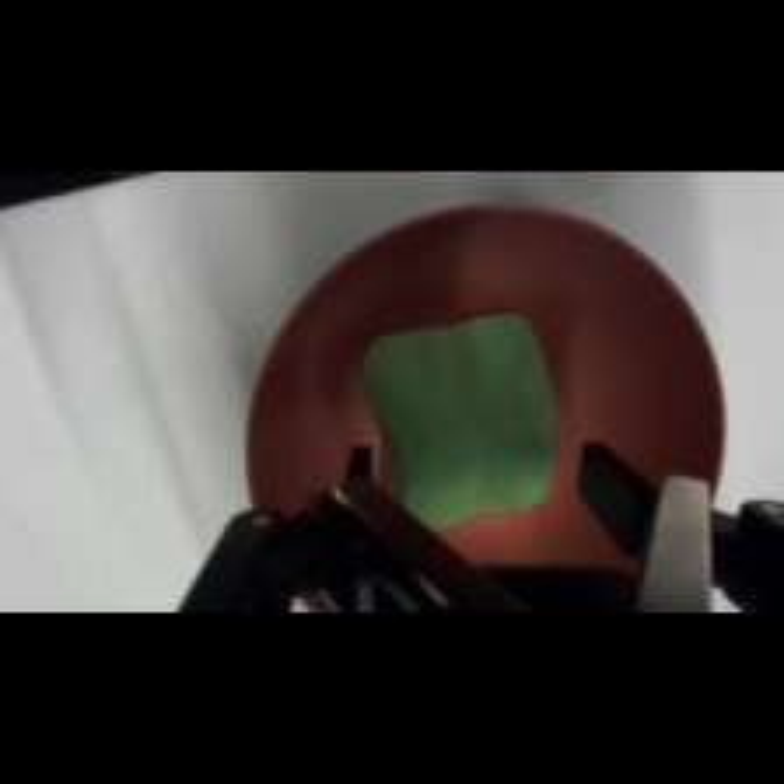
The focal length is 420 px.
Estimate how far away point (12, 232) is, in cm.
18.1
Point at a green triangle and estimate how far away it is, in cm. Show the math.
Location: (463, 421)
Opposite edges: (442, 326), (489, 513)
Span in the image = √((489 − 442)² + (513 − 326)²) = 193 px
Actual span ≈ 8.8 cm
Depth = focal length × actual span / span in the image = 420 × 8.8 / 193 = 19.2 cm
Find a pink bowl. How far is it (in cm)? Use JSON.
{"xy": [299, 376], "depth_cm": 16.3}
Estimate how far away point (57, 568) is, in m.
0.21
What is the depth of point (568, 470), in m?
0.20
